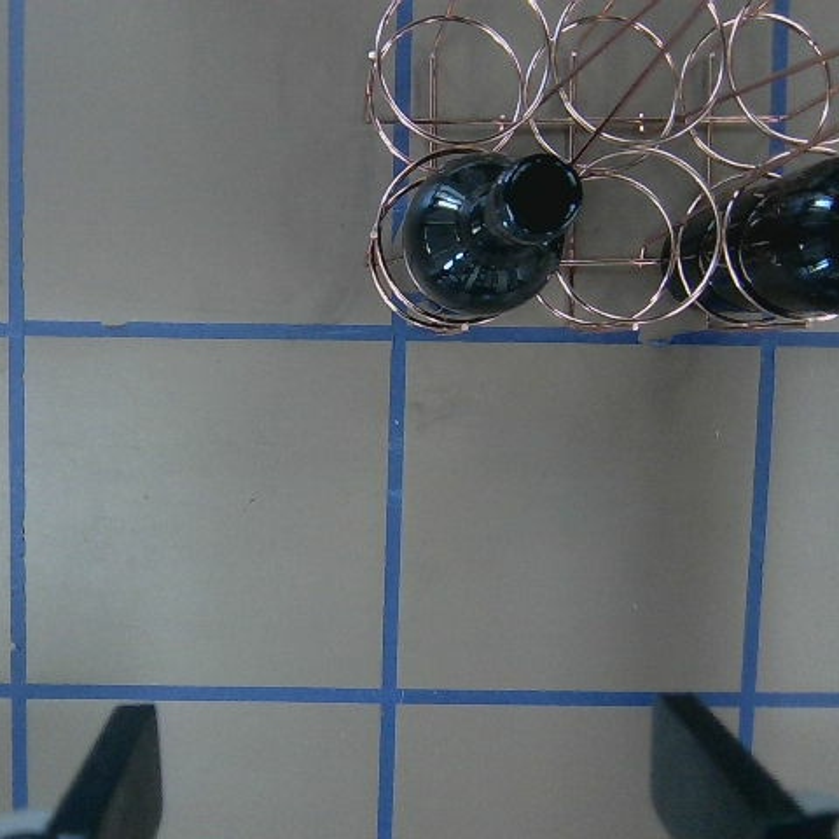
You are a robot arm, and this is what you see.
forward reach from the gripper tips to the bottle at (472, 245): 7in.
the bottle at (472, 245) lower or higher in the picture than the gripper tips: Higher.
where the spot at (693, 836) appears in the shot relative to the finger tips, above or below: Below.
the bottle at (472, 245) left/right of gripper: Right.
